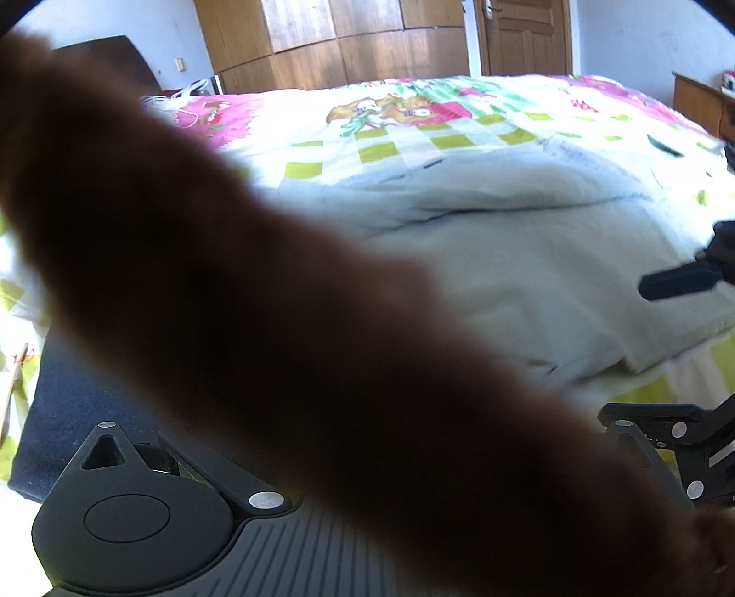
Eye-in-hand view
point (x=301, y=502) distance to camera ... 2.4 inches
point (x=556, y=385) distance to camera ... 6.5 inches
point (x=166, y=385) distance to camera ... 3.3 inches
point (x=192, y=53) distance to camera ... 53.9 inches
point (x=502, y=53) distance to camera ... 80.4 inches
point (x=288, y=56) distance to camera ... 65.5 inches
